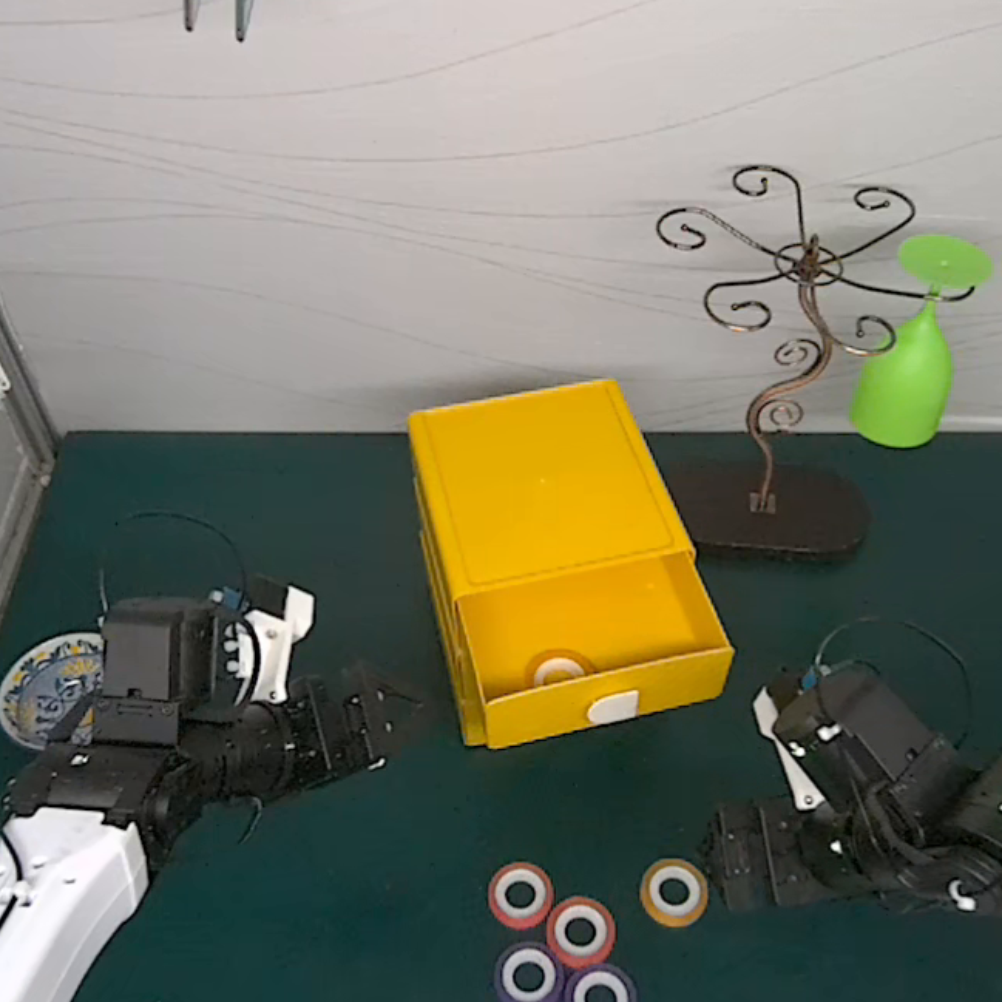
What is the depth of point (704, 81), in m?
0.961
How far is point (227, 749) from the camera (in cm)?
68.7
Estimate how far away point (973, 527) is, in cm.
115.8
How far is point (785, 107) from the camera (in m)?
0.980
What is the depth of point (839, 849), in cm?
65.9
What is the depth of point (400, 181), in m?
1.018
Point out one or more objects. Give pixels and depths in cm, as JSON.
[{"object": "yellow plastic drawer cabinet", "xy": [564, 572], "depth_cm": 82.5}, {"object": "green plastic wine glass", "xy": [897, 391], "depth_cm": 97.3}, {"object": "bronze scroll metal stand", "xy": [766, 499], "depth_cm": 116.2}]
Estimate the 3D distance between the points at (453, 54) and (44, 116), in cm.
36.1
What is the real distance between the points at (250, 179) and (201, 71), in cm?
10.6
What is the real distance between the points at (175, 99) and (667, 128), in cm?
42.8
